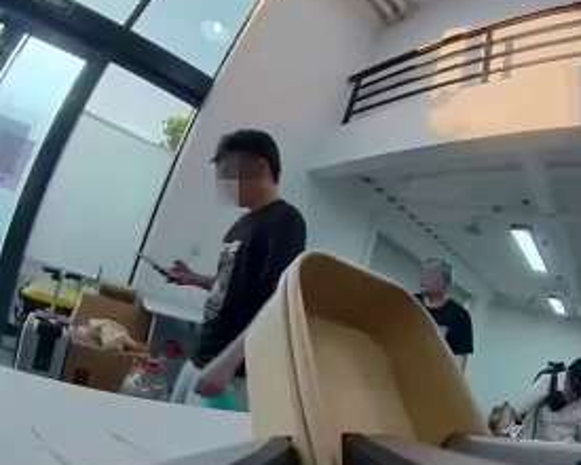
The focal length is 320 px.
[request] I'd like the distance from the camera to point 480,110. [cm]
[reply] 189 cm
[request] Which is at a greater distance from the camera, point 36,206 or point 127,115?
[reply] point 127,115
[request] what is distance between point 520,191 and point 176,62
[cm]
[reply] 328 cm
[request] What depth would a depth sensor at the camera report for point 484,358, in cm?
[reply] 494 cm
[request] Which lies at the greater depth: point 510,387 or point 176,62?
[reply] point 510,387
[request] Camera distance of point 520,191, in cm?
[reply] 253 cm
